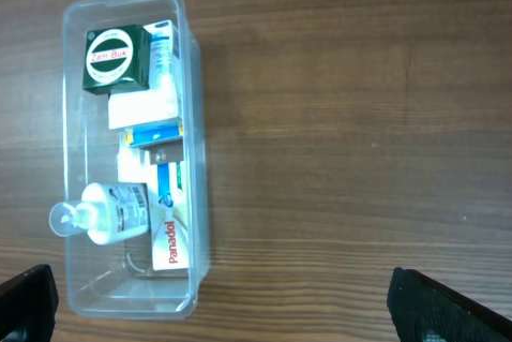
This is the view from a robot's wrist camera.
The way the container located at [117, 288] must go, vertically in the frame, to land at the green Zam-Buk box located at [119, 45] is up.
The vertical direction in the picture that takes the small white bottle to the green Zam-Buk box located at [119, 45] is up.
To reach the horizontal middle of the picture, the small white bottle must slide right.
